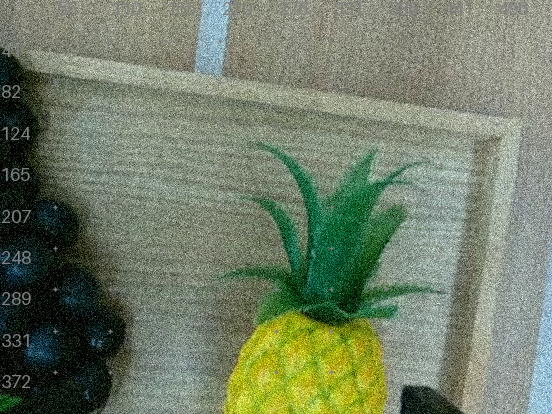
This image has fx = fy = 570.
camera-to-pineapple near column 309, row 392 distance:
182 millimetres.
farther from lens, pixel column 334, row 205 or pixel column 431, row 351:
Pixel column 431, row 351.
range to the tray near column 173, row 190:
243 millimetres.
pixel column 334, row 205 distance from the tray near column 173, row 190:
80 millimetres.
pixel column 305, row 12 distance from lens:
251 millimetres.
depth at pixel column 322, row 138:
240 millimetres.
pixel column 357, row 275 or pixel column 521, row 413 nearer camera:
Pixel column 357, row 275.
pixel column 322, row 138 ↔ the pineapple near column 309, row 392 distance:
107 millimetres.
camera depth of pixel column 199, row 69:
252 millimetres.
